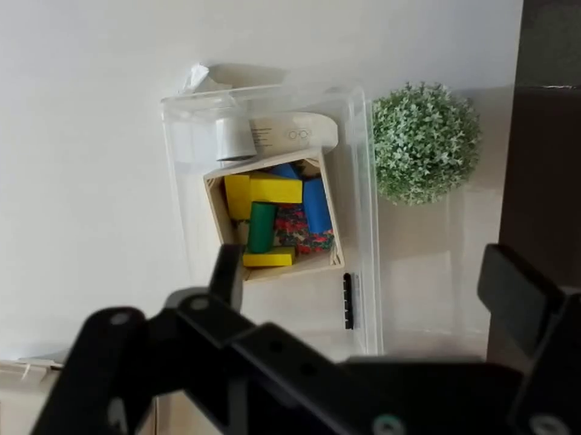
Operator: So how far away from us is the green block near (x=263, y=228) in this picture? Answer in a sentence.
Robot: By my estimate, the green block near (x=263, y=228) is 52.4 centimeters from the camera.
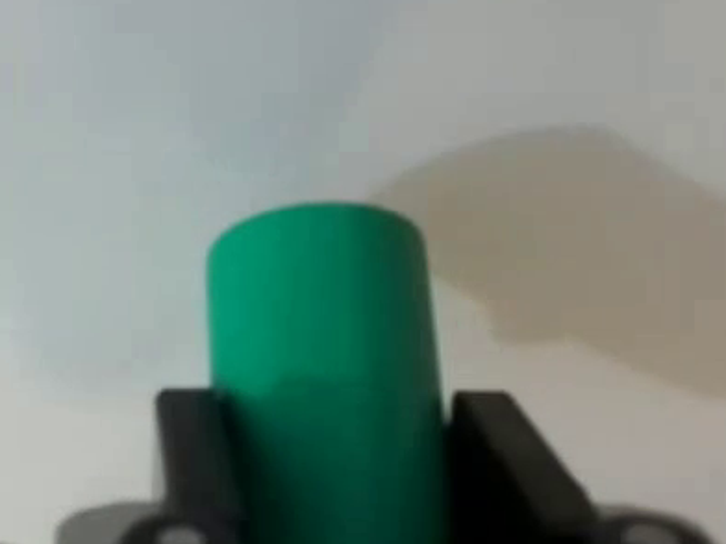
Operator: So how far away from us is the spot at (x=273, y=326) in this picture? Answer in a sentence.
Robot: By my estimate, the spot at (x=273, y=326) is 16.6 centimeters from the camera.
